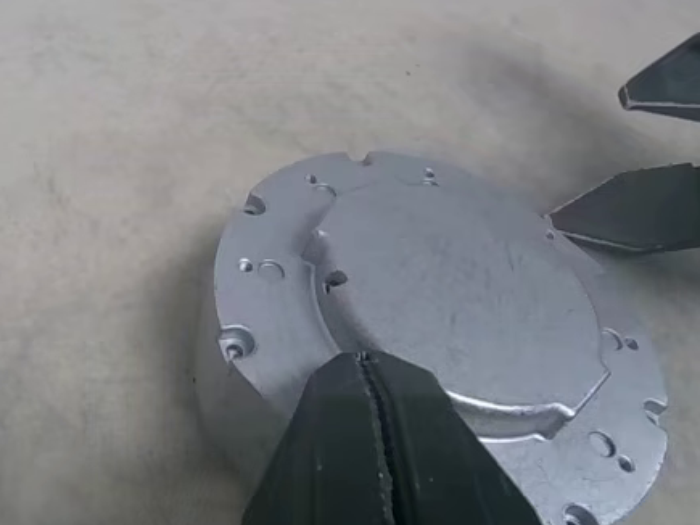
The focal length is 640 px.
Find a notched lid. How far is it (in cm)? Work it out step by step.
Location: (452, 276)
Edge pixels: (209, 283), (667, 397)
Span in pixels = √((667 − 209)² + (397 − 283)²) = 472 px
Real span ≈ 9.0 cm
Depth = focal length × real span / span in pixels = 640 × 9.0 / 472 = 12.2 cm
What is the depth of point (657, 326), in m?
0.186
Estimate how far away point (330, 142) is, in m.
0.209
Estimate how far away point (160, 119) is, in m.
0.193
